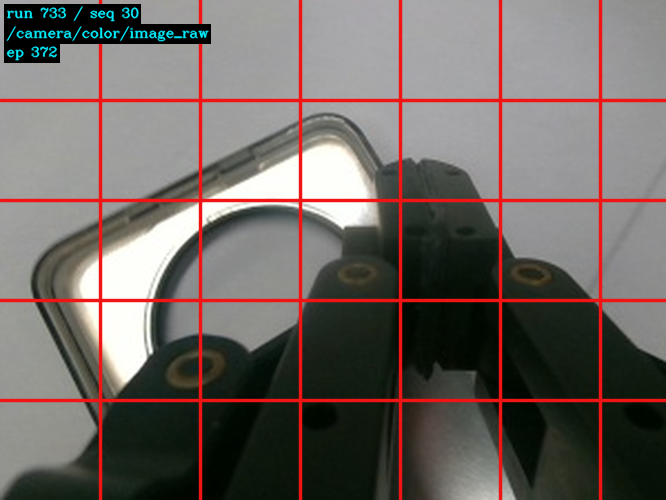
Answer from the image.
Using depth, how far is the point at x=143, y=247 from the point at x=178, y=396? 7.0 centimeters
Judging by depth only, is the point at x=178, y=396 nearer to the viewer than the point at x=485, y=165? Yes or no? yes
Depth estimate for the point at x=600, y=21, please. 13.0 centimeters
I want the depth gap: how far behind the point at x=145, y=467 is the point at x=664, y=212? 6.8 centimeters
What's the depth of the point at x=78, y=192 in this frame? 12.5 centimeters
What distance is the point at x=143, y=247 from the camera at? 12.2 centimeters
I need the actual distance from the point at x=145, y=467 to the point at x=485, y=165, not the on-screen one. 10.3 centimeters
